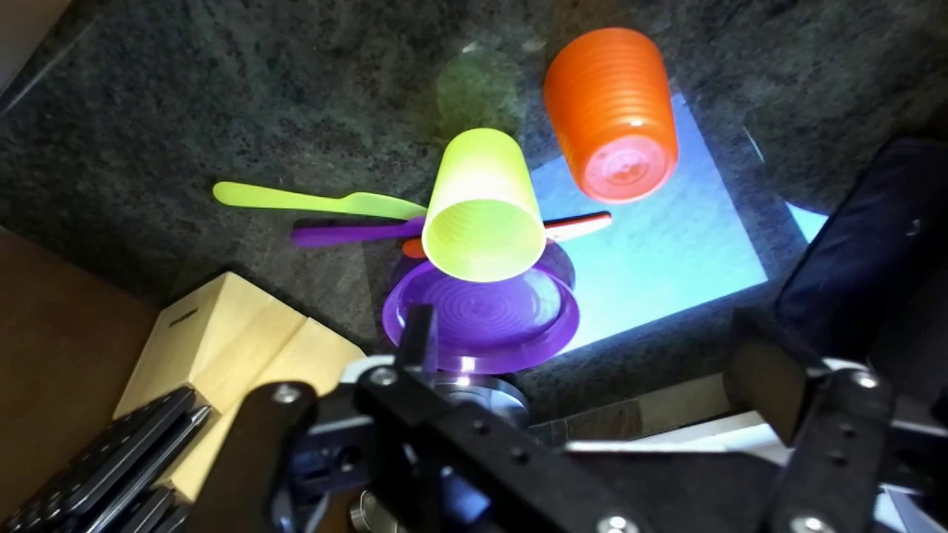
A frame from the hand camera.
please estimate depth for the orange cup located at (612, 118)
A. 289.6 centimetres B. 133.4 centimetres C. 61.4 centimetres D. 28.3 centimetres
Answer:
D
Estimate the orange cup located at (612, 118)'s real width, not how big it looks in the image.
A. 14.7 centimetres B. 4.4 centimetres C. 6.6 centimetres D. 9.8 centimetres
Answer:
C
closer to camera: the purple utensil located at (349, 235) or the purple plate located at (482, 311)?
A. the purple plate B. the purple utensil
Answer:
B
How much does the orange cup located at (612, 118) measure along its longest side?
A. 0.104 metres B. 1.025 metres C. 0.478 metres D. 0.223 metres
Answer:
A
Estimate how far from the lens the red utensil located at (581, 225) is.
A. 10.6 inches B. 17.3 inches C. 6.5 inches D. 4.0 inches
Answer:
B
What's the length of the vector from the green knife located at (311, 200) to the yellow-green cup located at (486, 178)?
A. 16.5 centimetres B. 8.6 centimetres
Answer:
A
